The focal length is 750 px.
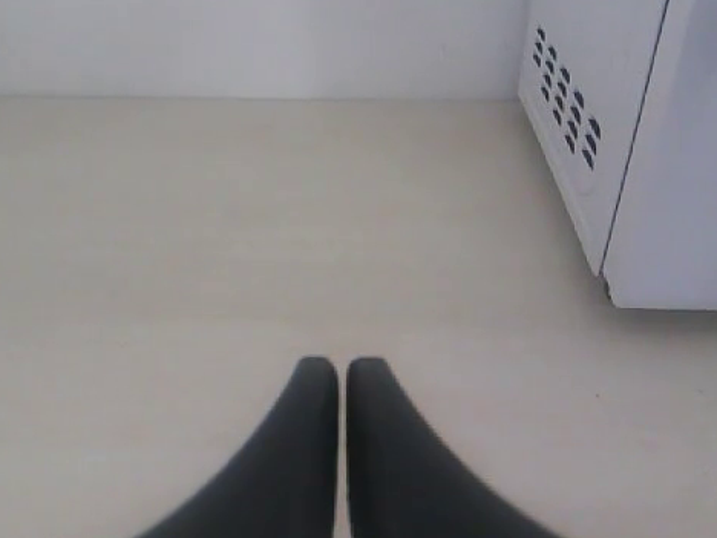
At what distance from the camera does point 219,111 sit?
64.0 cm

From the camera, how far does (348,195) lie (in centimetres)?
52.7

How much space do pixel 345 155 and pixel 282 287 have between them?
0.553 ft

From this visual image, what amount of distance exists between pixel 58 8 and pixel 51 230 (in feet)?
0.73

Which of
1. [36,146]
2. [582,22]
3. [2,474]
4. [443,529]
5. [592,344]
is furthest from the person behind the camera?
[36,146]

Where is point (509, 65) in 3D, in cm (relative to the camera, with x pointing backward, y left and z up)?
(-63.3, -12.7, 17.2)

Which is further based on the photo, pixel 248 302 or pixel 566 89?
pixel 566 89

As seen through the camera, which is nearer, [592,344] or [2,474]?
[2,474]

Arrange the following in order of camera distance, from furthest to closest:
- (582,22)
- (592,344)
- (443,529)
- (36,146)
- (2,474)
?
(36,146) > (582,22) > (592,344) > (2,474) > (443,529)

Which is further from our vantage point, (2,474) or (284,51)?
(284,51)

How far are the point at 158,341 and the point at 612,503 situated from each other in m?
0.24

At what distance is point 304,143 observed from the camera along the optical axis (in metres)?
0.59

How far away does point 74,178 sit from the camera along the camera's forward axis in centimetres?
54.4

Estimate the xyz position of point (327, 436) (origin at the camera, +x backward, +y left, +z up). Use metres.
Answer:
(-0.089, 0.004, -0.020)

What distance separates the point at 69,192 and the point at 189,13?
7.23 inches

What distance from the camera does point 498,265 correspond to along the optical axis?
46.1 cm

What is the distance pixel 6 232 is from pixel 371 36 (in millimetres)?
319

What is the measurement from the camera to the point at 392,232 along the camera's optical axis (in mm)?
490

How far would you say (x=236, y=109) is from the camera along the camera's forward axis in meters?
0.64

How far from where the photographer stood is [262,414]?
1.188 feet

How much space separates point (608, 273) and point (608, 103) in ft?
0.30

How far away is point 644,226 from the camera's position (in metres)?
0.38

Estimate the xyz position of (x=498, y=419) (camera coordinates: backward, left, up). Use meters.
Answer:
(-0.362, -0.066, -0.071)
